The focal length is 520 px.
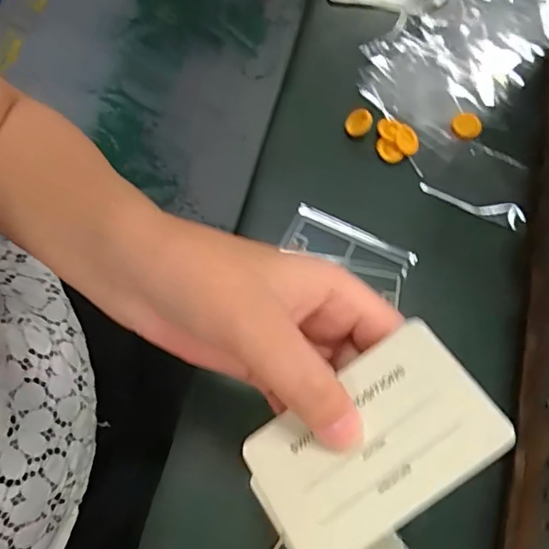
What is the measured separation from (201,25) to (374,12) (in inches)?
45.49

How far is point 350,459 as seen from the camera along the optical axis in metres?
0.18

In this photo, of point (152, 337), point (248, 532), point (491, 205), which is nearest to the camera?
point (152, 337)

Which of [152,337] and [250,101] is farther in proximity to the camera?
[250,101]

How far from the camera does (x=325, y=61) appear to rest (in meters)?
0.43

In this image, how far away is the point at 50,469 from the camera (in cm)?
37.6

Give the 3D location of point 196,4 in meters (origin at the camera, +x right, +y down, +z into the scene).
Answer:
(-0.219, -0.755, 1.482)

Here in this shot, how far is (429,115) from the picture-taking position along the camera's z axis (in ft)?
1.33

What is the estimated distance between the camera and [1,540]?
35.1 cm

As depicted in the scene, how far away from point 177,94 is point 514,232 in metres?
1.16

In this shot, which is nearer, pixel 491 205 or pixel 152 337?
pixel 152 337

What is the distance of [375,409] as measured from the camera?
0.19m

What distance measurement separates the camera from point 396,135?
391mm

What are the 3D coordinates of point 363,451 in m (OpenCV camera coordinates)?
(0.032, 0.064, 0.184)

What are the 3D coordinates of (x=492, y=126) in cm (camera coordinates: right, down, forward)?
(16.6, -11.2, 39.7)

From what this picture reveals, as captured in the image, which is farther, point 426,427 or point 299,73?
point 299,73

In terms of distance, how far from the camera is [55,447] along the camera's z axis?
1.253 feet

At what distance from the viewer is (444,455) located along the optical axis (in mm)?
173

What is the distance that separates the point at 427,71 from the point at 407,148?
3.25 inches

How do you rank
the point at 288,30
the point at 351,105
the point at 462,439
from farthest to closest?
1. the point at 288,30
2. the point at 351,105
3. the point at 462,439

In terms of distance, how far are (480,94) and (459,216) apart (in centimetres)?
10.5

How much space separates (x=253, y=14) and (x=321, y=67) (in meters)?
1.18

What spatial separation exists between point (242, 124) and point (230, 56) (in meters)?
0.24
